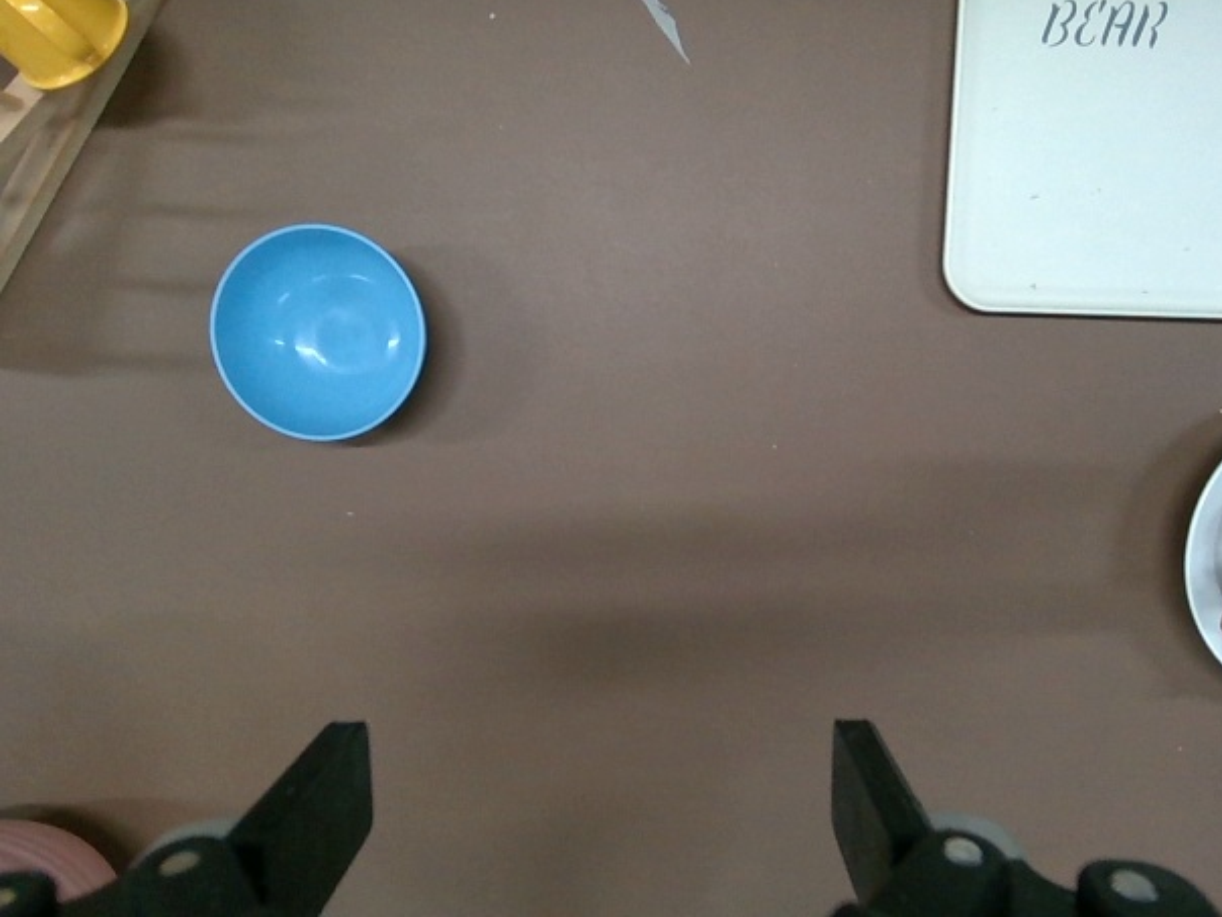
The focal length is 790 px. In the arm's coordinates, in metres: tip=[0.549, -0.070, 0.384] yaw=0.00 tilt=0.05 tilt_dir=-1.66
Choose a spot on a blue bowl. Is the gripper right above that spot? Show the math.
Blue bowl: pixel (316, 314)
Where the gripper would land: (641, 454)
Gap right in the image ~ -0.217 m
Gap up in the image ~ 0.100 m
Image right, in the arm's axes = (cos(yaw), sin(yaw)) = (cos(0.00), sin(0.00)) = (1.000, 0.000)
Image up, in the arm's axes = (-sin(yaw), cos(yaw)) = (0.000, 1.000)
Move = gap right * image right + gap up * image up = -0.217 * (1.000, 0.000) + 0.100 * (0.000, 1.000) = (-0.217, 0.100) m
New position = tip + move = (0.549, -0.070) + (-0.217, 0.100) = (0.332, 0.030) m
Length of the move = sqrt((-0.217)**2 + 0.100**2) = 0.239 m
Lined up (within 0.02 m)? 0.239 >= 0.02, so no
